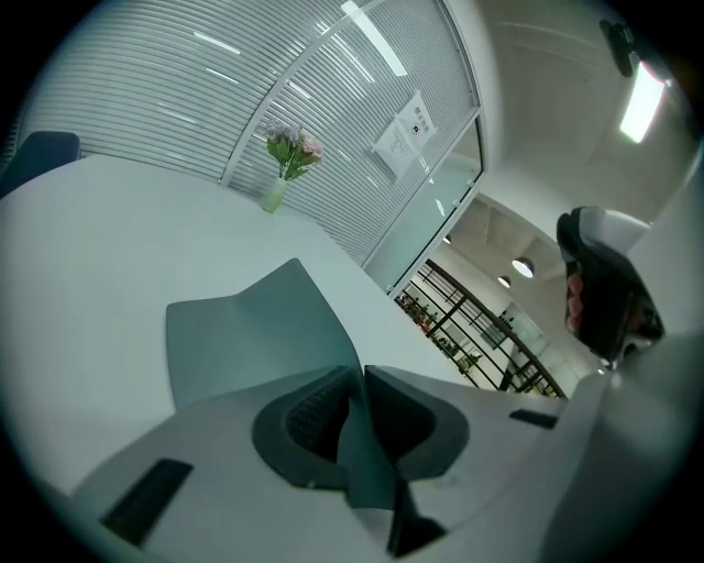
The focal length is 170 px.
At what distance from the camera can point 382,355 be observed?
10.73 inches

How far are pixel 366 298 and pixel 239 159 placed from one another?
0.709m

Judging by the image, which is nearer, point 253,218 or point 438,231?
point 253,218

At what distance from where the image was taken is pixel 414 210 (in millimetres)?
1362

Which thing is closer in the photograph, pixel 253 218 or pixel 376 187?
pixel 253 218

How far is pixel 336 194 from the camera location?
2.714 feet

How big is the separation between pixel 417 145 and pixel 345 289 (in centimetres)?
108.0

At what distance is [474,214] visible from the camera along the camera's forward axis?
387.3 cm

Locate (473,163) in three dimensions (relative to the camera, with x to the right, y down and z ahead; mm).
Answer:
(1338, -1338, 1342)

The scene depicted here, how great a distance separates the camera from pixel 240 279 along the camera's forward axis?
22.0 centimetres

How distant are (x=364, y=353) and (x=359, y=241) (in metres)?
1.014

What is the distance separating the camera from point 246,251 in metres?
0.285

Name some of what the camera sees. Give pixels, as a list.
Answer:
- ceiling lamp (642, 101)

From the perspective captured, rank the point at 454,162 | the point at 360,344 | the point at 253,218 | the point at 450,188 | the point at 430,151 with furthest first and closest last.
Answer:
the point at 450,188, the point at 454,162, the point at 430,151, the point at 253,218, the point at 360,344

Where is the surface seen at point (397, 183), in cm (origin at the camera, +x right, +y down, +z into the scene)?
(30.0, -67.3, 98.2)

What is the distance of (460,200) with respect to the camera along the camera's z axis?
1.679 metres

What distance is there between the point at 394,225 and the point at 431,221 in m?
0.715

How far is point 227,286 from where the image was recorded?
0.195 metres
